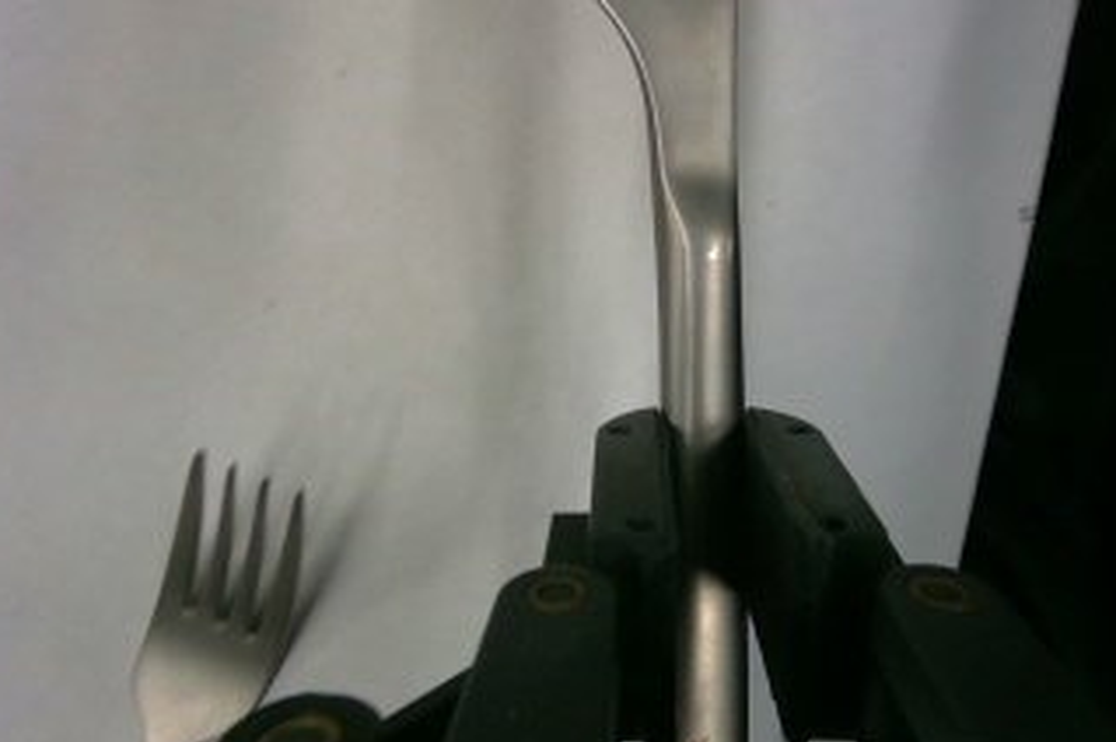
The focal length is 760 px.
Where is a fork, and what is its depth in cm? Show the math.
Pixel: (215, 642)
Edges: (146, 644), (270, 678)
Span in pixels = √((270 - 146)² + (678 - 644)²) = 129 px
True span ≈ 2.4 cm
Depth = focal length · true span / span in pixels = 760 · 2.4 / 129 = 14.1 cm
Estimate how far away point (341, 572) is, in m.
0.143
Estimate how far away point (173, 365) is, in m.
0.139
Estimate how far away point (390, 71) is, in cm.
14.0
